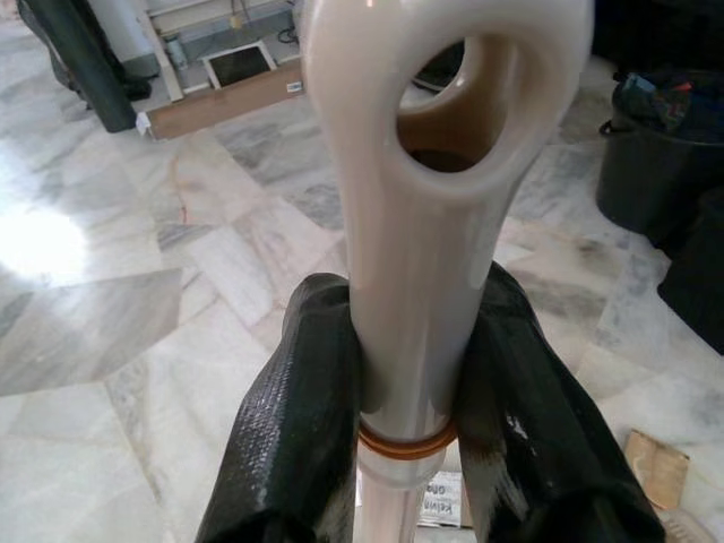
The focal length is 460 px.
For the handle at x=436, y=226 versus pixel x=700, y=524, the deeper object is pixel x=700, y=524.
